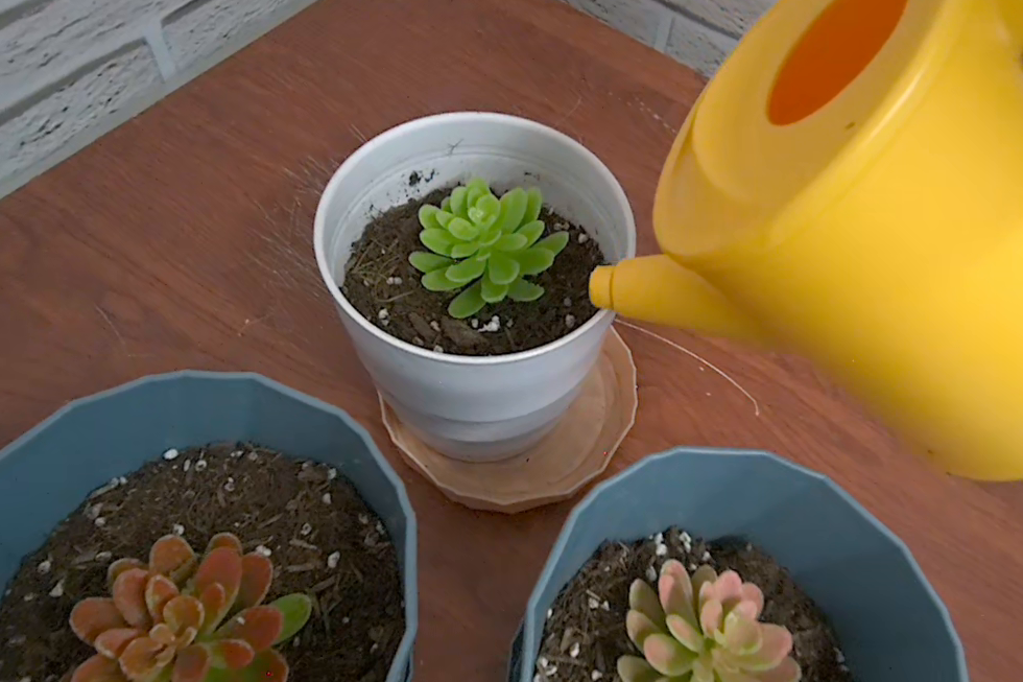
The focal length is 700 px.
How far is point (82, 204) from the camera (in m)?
0.418
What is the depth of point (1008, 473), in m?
0.177
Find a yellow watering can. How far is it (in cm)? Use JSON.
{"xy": [904, 221], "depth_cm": 13.5}
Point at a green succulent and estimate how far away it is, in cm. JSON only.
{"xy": [486, 238], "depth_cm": 31.0}
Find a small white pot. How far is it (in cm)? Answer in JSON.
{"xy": [480, 408], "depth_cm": 30.1}
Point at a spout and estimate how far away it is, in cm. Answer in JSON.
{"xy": [653, 290], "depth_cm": 18.9}
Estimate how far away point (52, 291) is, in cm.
38.6
